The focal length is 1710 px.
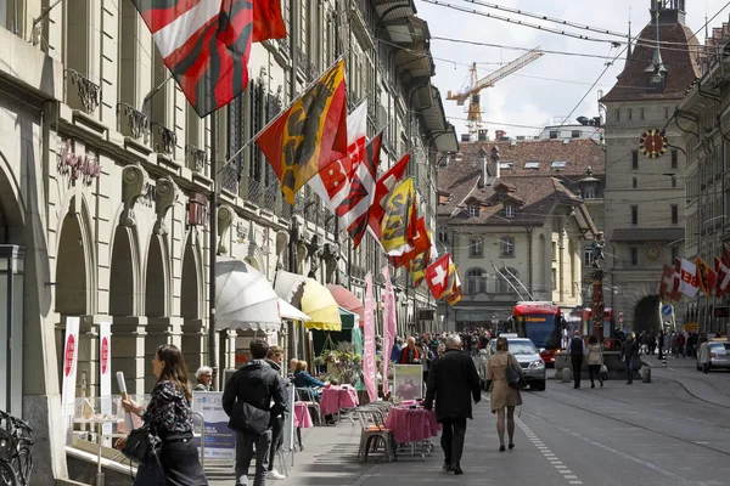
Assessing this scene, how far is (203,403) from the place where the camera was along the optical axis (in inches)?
768

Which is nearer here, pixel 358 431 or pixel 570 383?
pixel 358 431

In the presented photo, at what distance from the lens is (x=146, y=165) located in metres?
24.4

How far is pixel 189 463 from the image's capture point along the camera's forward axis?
472 inches

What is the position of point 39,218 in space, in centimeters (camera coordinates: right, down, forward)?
(-333, -26, 1748)

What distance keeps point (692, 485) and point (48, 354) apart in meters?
6.79

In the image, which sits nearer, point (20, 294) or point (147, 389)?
point (20, 294)

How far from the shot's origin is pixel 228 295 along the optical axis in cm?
2819

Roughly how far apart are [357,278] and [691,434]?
32956 mm

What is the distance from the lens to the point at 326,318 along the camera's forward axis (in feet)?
120

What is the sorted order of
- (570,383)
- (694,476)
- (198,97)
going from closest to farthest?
(198,97) < (694,476) < (570,383)

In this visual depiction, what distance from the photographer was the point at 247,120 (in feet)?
113

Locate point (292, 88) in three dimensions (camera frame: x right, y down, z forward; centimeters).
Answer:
(-151, -324, 3566)

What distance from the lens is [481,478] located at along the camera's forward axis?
19328mm

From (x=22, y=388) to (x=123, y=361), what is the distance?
7.02 m

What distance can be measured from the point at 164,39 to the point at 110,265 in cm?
732

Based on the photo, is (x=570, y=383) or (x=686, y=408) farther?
(x=570, y=383)

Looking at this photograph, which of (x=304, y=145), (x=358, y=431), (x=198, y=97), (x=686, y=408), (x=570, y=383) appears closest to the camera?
(x=198, y=97)

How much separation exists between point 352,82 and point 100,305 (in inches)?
1441

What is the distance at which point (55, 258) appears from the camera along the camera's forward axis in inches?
722

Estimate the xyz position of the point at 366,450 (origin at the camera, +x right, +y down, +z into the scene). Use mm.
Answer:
(24, 2736, 22531)

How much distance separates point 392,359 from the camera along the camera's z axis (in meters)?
45.6

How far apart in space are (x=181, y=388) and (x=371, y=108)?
51.6 m
